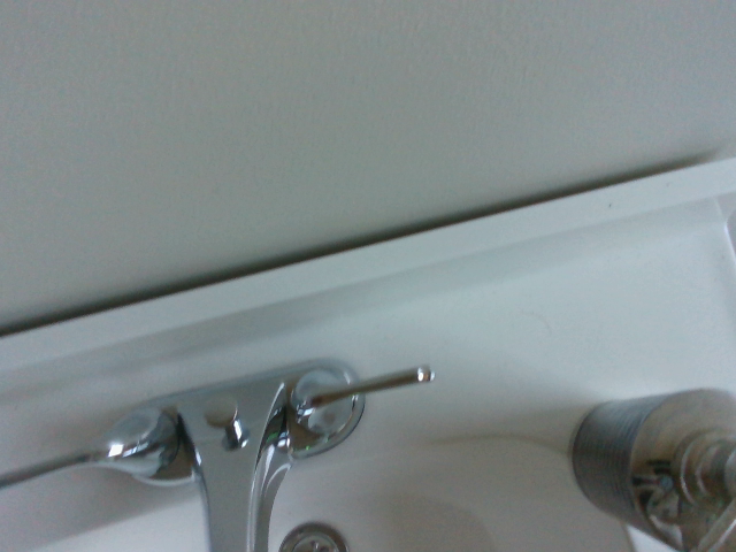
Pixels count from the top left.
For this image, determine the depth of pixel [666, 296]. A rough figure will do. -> 42 cm
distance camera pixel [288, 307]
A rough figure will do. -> 41 cm
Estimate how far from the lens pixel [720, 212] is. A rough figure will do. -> 42 cm
